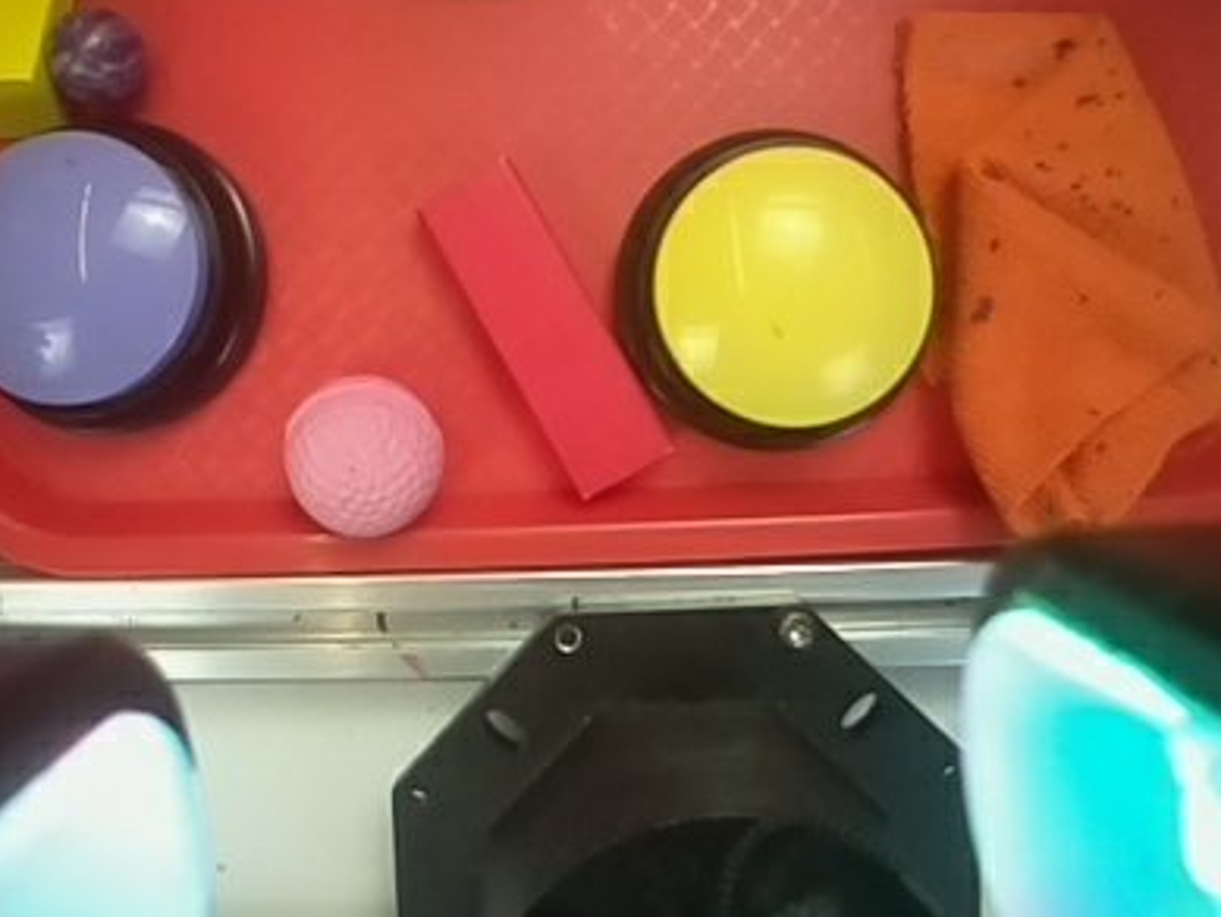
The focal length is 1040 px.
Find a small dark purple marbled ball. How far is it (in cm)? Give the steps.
Location: (98, 51)
Opposite edges: (51, 64), (145, 64)
Size in the image = 145 − 51 = 94 px
Actual size ≈ 2.4 cm
Distance from the camera = focal length × actual size / size in the image = 1040 × 2.4 / 94 = 26.6 cm
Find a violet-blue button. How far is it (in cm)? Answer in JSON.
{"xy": [76, 265], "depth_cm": 26.1}
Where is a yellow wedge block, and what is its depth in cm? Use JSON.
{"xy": [7, 26], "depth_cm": 27.5}
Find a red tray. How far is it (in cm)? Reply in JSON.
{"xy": [676, 32], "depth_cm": 30.1}
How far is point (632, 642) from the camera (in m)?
0.275
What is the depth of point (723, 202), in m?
0.271
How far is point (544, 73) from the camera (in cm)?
29.9
